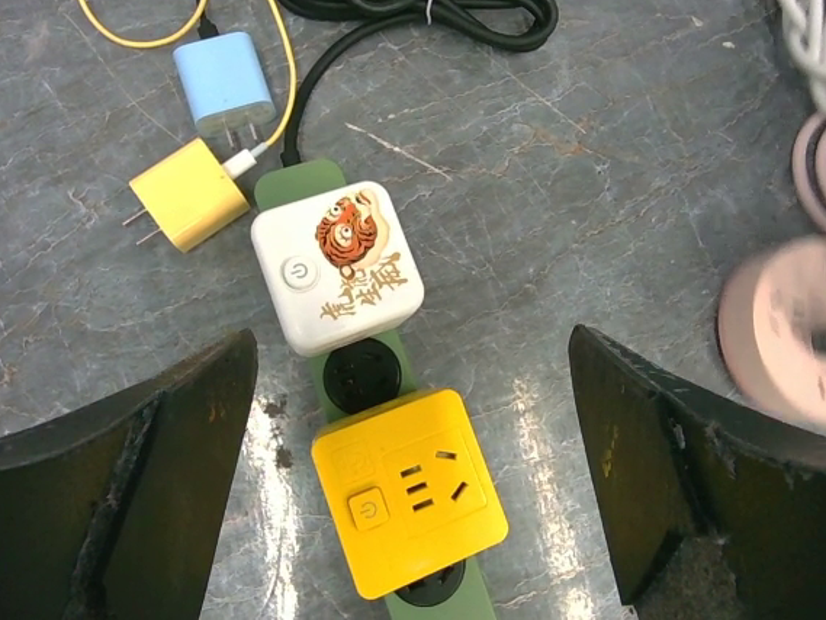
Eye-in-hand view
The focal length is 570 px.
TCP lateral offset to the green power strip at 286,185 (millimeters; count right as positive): -64
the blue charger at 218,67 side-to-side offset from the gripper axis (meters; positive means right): -0.102
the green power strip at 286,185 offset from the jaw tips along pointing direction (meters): 0.135
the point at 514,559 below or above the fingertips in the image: below
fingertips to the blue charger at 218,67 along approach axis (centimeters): 18.9
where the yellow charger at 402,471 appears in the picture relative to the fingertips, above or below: below
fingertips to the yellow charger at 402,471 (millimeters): 78
